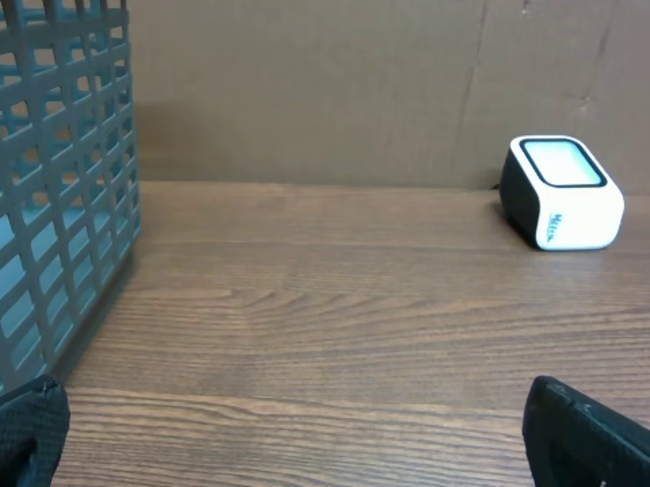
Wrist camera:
Q1. Does the gap between the lens and pixel (x=35, y=60) exceed 10 centimetres?
A1. Yes

Q2. From the camera, how far is pixel (x=145, y=126), in cm?
A2. Roughly 59.0 centimetres

Q3. Quick one: depth of pixel (x=415, y=57), in cm?
A3. Roughly 54.5 centimetres

